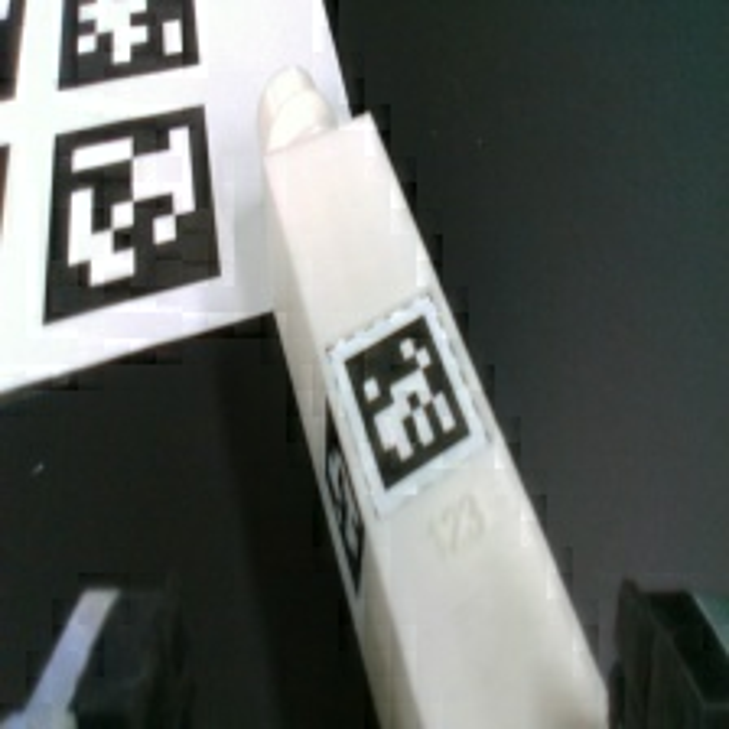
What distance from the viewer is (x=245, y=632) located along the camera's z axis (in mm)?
116

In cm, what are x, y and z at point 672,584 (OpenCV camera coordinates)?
(7.5, 3.2, 12.8)

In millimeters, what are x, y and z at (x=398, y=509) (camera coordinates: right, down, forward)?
(5, 16, 96)

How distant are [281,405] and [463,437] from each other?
56 millimetres

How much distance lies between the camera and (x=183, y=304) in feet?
0.49

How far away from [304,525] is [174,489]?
3.3 cm

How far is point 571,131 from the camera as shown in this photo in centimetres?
19.3

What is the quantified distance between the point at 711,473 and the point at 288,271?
118mm

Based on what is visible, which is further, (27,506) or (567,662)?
(27,506)

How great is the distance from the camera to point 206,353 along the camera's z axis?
0.471 feet

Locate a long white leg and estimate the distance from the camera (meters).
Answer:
[408, 424], 0.103 meters

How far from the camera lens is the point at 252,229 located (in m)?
0.16

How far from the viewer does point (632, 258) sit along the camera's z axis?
0.559 ft

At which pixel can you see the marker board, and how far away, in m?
(115,164), 0.168 m

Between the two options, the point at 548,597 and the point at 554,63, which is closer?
the point at 548,597

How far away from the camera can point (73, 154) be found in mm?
169

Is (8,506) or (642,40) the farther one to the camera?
(642,40)

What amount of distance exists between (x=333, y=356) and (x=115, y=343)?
0.234 ft

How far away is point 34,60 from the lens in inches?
7.28
